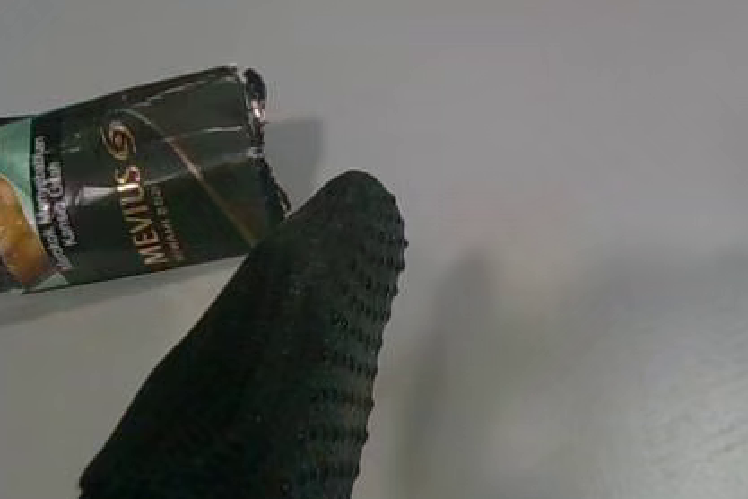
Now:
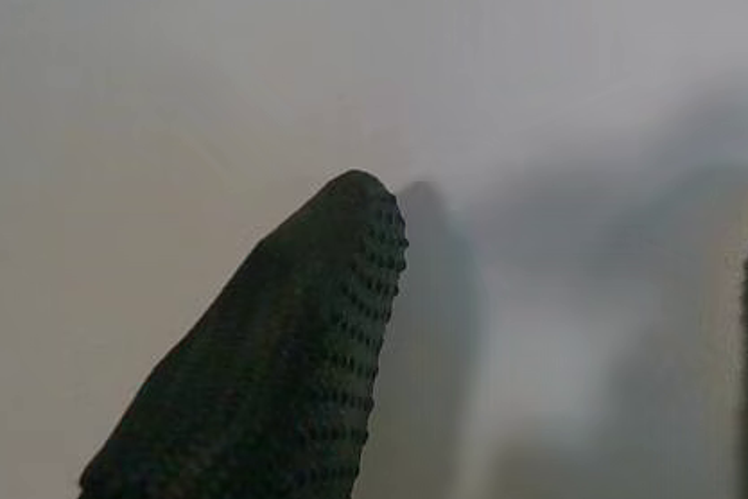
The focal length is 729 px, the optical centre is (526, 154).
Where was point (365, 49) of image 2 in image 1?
out of view
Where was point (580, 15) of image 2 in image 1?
out of view
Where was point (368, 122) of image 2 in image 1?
out of view
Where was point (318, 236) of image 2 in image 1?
on the gripper
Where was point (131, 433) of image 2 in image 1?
on the gripper
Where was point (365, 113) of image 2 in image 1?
out of view
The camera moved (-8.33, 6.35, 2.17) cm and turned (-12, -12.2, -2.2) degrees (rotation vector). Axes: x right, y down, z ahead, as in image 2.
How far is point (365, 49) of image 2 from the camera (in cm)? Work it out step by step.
Same point in image 1: out of view, so can't triangulate
Depth by eye ≈ 13.0 cm
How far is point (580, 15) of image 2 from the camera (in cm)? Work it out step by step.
Same point in image 1: out of view, so can't triangulate
Depth by eye ≈ 12.8 cm
